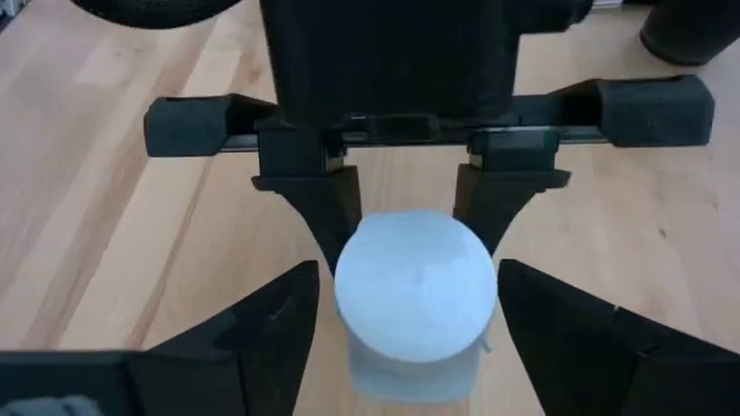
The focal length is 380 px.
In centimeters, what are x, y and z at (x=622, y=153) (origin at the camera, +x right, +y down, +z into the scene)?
(19.2, -4.5, 28.6)

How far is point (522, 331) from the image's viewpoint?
3.64 inches

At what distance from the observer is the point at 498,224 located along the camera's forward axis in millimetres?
134

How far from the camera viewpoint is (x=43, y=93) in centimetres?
30.2

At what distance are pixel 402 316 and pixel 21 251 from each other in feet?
0.900

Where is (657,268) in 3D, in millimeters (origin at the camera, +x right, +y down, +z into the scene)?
(186, 37, 242)

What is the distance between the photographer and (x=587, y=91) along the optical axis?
0.117 metres

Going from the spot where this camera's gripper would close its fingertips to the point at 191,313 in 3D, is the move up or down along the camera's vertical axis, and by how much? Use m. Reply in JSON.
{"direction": "down", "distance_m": 0.042}

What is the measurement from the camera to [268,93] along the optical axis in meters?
0.307

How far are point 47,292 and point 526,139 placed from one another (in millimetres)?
278

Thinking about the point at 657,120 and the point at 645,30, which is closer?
the point at 657,120

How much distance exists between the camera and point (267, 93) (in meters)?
0.306

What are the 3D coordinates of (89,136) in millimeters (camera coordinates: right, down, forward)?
(-214, -56, 282)

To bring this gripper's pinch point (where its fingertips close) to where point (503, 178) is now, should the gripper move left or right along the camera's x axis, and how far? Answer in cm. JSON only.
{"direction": "right", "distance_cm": 3.2}

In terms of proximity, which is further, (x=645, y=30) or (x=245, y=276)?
(x=645, y=30)

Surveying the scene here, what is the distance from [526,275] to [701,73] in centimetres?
37.4

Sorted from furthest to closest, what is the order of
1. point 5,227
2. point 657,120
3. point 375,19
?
point 5,227, point 657,120, point 375,19

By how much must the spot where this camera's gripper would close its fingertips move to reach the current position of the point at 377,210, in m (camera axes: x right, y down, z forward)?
(-0.007, -0.019, 0.148)

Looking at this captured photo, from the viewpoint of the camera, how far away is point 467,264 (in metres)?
0.095

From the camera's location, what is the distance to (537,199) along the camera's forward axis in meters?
0.264

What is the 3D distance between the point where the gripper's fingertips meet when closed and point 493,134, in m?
0.056

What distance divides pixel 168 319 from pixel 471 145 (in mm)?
199

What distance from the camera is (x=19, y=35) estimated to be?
13.12 inches

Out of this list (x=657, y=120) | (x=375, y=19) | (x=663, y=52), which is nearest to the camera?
(x=375, y=19)

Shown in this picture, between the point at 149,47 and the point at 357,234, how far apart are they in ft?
1.096

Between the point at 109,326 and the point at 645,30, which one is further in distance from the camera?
the point at 645,30

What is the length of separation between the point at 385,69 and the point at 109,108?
317 millimetres
